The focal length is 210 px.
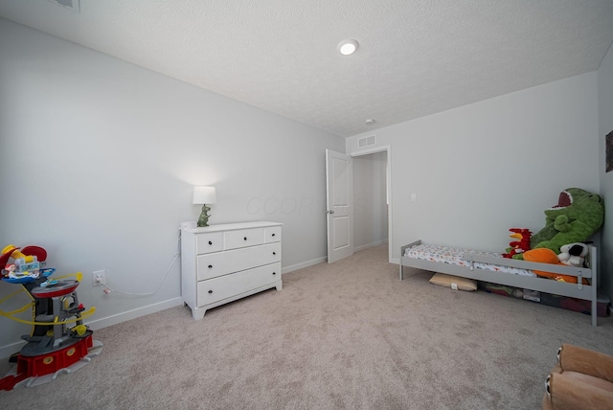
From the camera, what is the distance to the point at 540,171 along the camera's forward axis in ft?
8.36

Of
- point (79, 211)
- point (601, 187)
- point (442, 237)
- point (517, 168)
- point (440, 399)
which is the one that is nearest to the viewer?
point (440, 399)

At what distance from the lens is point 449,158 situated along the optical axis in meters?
3.20

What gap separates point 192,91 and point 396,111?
2.75m

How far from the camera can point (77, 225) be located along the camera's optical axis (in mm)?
1815

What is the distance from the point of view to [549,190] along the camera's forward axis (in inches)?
98.5

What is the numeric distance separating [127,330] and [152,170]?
1486mm

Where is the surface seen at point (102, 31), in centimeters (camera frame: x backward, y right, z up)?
(-169, -161, 137)

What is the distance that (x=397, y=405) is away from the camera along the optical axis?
114 centimetres

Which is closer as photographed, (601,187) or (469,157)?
(601,187)

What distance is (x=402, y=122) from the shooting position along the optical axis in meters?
3.62

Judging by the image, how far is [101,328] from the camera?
6.20 feet

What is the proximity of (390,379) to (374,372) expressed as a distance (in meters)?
0.10

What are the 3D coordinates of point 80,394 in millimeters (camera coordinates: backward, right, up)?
(-1244, -1312, -1100)

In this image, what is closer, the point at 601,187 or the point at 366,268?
the point at 601,187

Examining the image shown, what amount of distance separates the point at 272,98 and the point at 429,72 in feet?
5.94

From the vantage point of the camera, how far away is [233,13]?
1.53 meters

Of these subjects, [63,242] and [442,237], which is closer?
[63,242]

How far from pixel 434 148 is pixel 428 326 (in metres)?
2.61

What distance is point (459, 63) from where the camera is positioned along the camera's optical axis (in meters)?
2.09

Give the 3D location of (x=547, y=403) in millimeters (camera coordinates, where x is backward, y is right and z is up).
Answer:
(-840, 947, -781)

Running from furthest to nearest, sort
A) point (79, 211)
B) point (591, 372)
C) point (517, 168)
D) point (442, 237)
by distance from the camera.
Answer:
point (442, 237), point (517, 168), point (79, 211), point (591, 372)

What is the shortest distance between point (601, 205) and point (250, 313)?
357 cm
